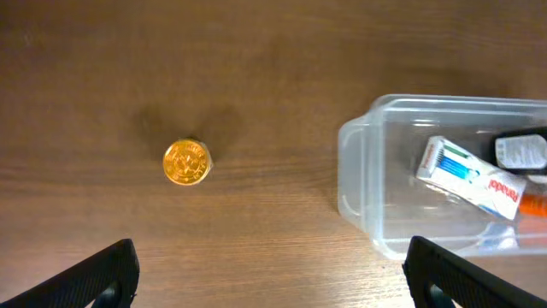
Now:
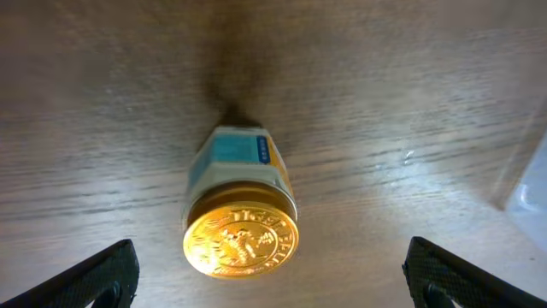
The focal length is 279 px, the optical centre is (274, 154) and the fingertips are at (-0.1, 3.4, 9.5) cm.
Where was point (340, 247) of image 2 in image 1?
[246, 233]
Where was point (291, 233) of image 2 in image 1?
[204, 157]
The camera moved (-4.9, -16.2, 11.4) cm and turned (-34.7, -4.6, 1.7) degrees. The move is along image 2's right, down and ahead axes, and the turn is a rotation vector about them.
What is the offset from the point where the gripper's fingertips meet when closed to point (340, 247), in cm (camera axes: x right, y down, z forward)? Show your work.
Same point in image 1: (246, 233)
Lens distortion: small
Corrected for the turn = (246, 233) rotated by (34.7, 4.6, -1.7) degrees = (269, 59)
Disparity in y = 59 - 247 = -188 px
Pixels from centre = 59 - 154 = -95 px
Depth = (focal length × move down - pixels from centre × move ahead) / disparity = (279 × (-16.2) - (-95) × 11.4) / (-188) = (-4519.8 - (-1083)) / (-188) = -3436.8 / (-188) = 18.3 cm
Right of the camera = (x - centre x) × depth / focal length = (340 - 274) × 18.3 / 279 = 4.3 cm
Down from the camera = (y - centre y) × depth / focal length = (247 - 154) × 18.3 / 279 = 6.1 cm
From the fingertips = (right, down, depth) - fingertips = (4.3, 6.1, 18.3) - (-0.1, 3.4, 9.5) = (4.4, 2.7, 8.8) cm
If I closed now, would that point be between the fingertips? no
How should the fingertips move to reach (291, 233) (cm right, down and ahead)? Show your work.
Same point in image 1: (204, 157)
Lens distortion: small
Corrected for the turn = (204, 157) rotated by (34.7, 4.6, -1.7) degrees = (214, -31)
Disparity in y = -31 - 233 = -264 px
Pixels from centre = -31 - 154 = -185 px
Depth = (focal length × move down - pixels from centre × move ahead) / disparity = (279 × (-16.2) - (-185) × 11.4) / (-264) = (-4519.8 - (-2109)) / (-264) = -2410.8 / (-264) = 9.1 cm
Right of the camera = (x - centre x) × depth / focal length = (291 - 274) × 9.1 / 279 = 0.6 cm
Down from the camera = (y - centre y) × depth / focal length = (233 - 154) × 9.1 / 279 = 2.6 cm
From the fingertips = (right, down, depth) - fingertips = (0.6, 2.6, 9.1) - (-0.1, 3.4, 9.5) = (0.7, -0.8, -0.4) cm
If I closed now, would that point be between the fingertips? yes
